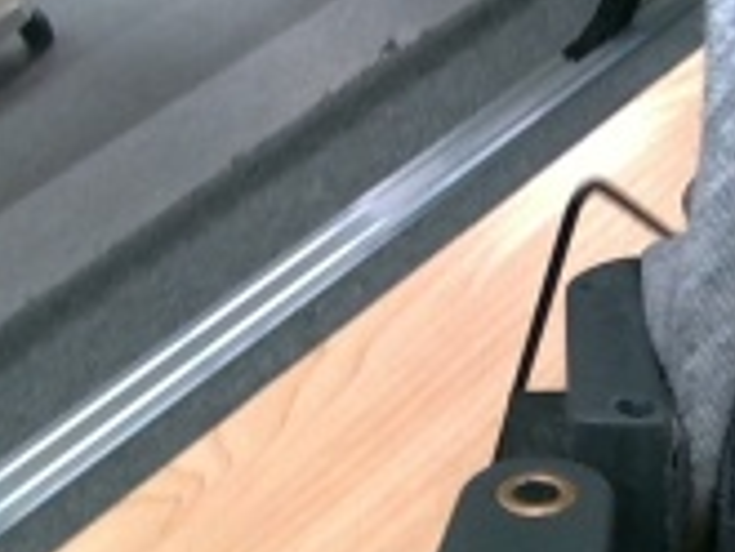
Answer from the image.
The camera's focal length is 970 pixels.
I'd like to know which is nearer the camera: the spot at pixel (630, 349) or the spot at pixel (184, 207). spot at pixel (630, 349)
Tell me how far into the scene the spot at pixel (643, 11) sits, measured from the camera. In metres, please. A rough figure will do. 1.4
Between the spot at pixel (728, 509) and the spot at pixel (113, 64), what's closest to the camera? spot at pixel (728, 509)
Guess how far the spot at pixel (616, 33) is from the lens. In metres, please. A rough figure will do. 1.4
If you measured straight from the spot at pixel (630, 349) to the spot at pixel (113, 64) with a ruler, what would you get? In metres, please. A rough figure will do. 1.7
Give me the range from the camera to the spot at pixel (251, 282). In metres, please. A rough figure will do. 1.3
